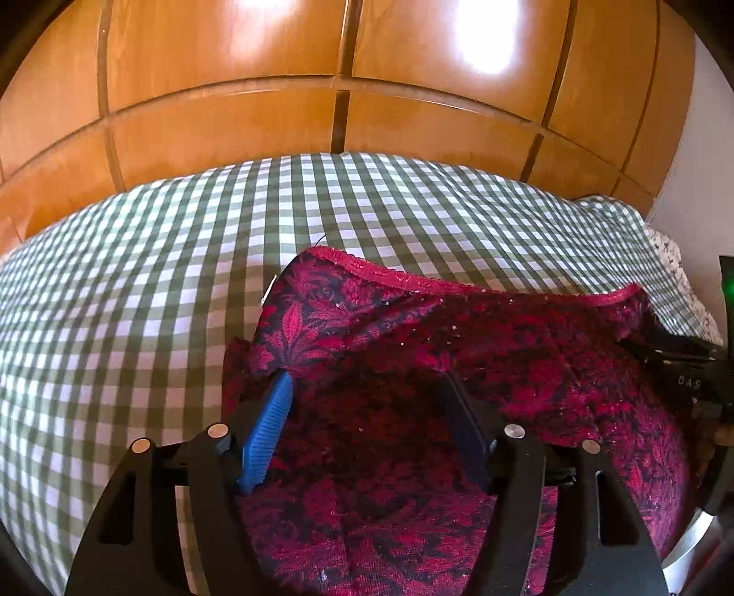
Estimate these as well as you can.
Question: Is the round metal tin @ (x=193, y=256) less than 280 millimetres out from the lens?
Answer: Not in this picture

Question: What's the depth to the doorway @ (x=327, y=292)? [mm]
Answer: No doorway visible

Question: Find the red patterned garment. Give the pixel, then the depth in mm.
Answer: (x=413, y=367), 125 millimetres

